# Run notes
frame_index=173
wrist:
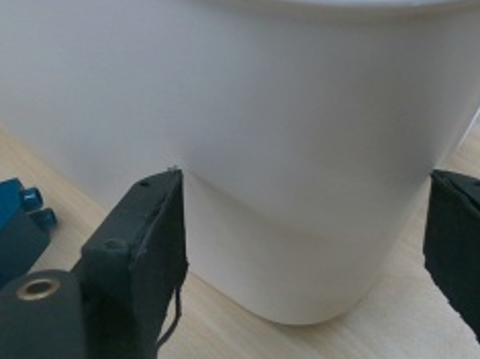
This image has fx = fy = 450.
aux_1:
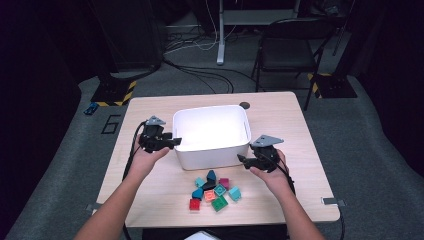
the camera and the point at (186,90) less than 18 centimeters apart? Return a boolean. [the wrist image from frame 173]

True

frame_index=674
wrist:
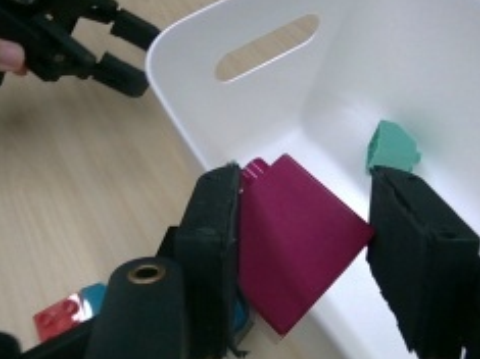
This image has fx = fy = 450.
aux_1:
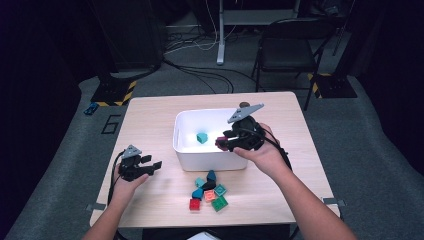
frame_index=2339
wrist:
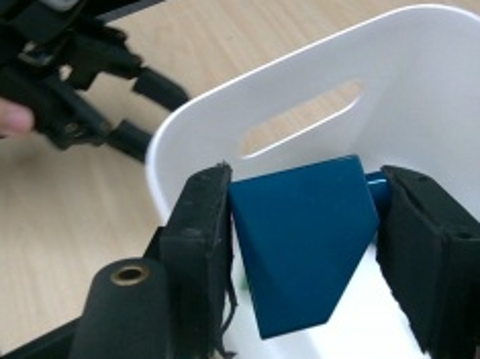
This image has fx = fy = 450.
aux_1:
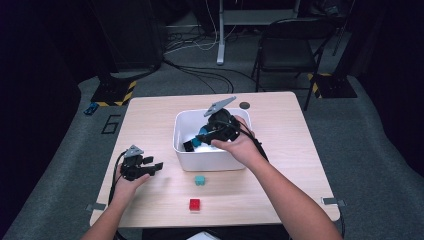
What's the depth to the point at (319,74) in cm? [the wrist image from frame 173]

About 6.6 centimeters.

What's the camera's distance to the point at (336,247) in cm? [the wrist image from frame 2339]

Its depth is about 8.9 centimeters.

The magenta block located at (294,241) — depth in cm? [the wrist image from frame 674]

Close to 10.0 centimeters.

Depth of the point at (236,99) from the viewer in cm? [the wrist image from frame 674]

I'd say 31.3 centimeters.

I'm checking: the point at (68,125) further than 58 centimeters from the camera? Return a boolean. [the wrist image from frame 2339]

False

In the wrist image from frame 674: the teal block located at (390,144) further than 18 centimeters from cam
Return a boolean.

True

